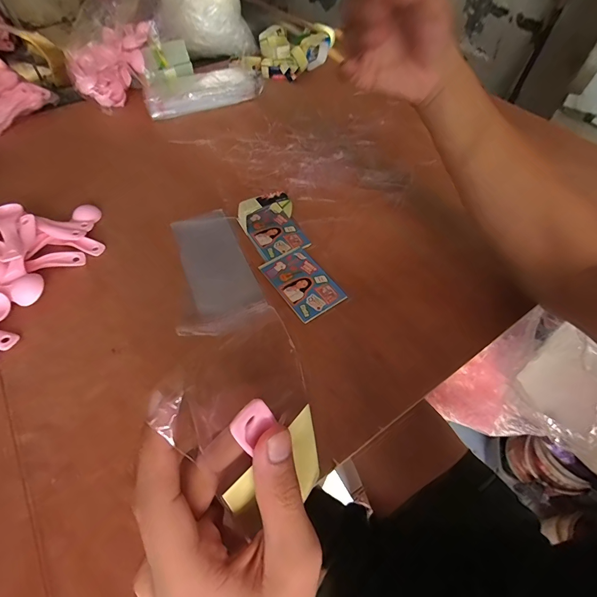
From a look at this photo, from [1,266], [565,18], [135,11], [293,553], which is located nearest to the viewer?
[293,553]

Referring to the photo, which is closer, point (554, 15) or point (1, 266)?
point (1, 266)

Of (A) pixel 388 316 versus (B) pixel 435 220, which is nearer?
(A) pixel 388 316

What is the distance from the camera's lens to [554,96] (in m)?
0.990

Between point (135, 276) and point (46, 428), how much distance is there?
0.585 feet

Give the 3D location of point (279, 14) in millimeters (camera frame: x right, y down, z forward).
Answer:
(-59, -867, 1055)

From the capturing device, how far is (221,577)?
0.135m

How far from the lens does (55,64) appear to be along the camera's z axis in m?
0.675

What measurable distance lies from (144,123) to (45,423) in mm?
533

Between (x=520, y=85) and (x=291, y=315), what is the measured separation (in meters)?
1.178

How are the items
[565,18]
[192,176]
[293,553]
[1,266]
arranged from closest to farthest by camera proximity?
[293,553]
[1,266]
[192,176]
[565,18]

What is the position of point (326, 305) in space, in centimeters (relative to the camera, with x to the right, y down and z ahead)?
(3.1, 0.8, 38.2)

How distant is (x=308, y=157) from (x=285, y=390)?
1.259ft

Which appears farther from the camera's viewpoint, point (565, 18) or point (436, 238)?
point (565, 18)

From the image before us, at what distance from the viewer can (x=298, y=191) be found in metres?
0.504

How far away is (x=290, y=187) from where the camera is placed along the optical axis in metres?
0.509

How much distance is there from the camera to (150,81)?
0.637 meters

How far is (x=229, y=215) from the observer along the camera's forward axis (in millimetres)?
477

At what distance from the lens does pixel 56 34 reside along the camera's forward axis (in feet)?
2.680

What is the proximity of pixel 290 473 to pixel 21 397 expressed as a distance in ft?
1.002

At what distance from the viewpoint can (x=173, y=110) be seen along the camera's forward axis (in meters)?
0.626

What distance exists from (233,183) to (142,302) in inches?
9.00

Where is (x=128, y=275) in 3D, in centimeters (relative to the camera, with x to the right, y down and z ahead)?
(-20.3, -2.7, 41.2)
